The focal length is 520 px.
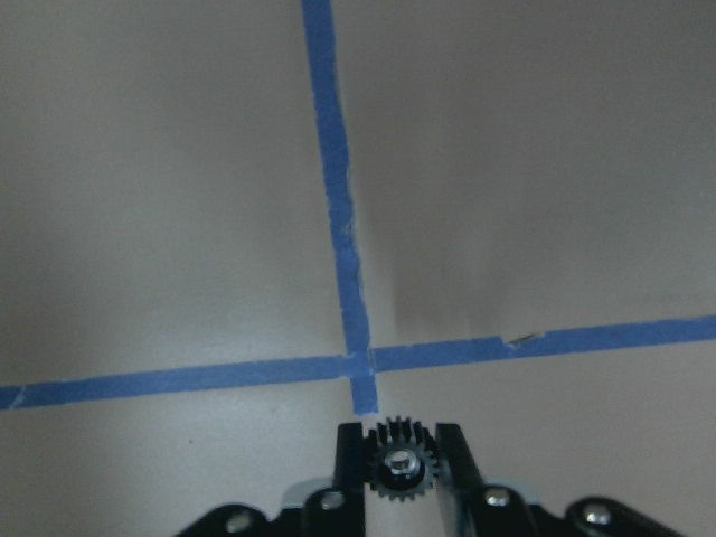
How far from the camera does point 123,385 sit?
207 mm

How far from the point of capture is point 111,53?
179 millimetres

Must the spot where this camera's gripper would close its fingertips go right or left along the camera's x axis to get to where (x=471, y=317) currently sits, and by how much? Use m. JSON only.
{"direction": "right", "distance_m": 0.030}

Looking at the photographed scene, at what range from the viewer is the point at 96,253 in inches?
7.68

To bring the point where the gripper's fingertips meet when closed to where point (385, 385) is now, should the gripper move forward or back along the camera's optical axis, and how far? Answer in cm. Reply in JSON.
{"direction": "forward", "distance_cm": 4.4}

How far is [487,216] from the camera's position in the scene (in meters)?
0.189

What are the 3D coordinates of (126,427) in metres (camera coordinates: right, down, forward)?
(-0.095, 0.065, 0.211)

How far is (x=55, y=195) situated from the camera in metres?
0.191

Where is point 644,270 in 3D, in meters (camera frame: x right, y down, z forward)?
(0.105, 0.001, 0.191)

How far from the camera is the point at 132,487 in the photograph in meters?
0.217

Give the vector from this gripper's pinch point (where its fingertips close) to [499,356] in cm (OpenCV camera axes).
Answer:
(4.2, -2.4, 4.0)

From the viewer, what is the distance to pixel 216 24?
177mm

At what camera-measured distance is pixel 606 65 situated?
0.579 ft

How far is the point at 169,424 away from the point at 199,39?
0.481ft

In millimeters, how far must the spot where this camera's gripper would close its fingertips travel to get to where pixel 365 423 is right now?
49

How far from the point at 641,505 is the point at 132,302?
0.220 metres

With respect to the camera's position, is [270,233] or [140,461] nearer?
[270,233]

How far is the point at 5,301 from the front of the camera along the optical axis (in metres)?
0.200

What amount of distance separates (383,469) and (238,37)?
146 millimetres

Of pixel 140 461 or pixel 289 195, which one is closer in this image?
pixel 289 195

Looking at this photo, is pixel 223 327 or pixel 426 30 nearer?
pixel 426 30

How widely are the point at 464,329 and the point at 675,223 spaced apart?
0.277 ft

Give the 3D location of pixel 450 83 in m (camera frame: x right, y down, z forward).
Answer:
(0.031, -0.064, 0.179)

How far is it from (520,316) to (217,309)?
115 millimetres

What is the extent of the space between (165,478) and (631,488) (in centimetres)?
19.2
